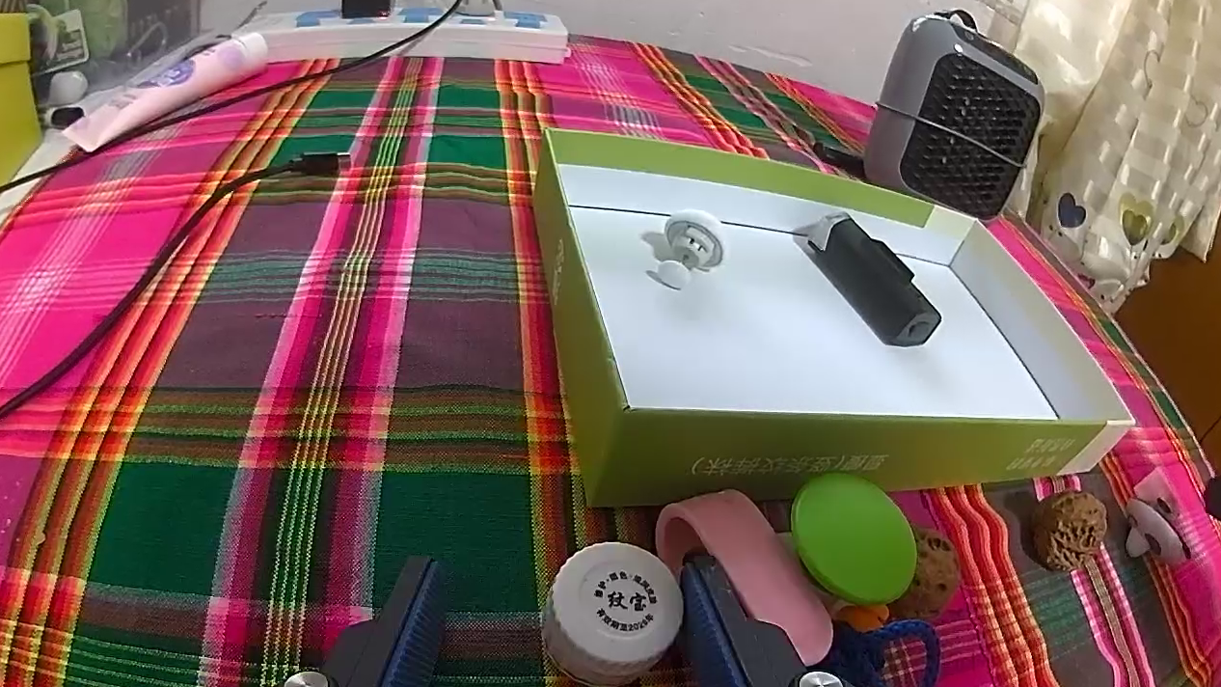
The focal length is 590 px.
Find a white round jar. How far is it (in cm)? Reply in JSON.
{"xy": [612, 612], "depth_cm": 10.9}
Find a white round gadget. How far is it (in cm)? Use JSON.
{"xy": [688, 243], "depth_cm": 20.1}
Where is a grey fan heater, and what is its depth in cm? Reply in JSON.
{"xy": [953, 118], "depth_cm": 26.7}
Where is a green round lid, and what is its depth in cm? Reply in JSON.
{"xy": [854, 537], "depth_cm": 11.5}
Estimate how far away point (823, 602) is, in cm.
11.1
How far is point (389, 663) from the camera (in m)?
0.08
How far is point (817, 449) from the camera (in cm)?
13.5
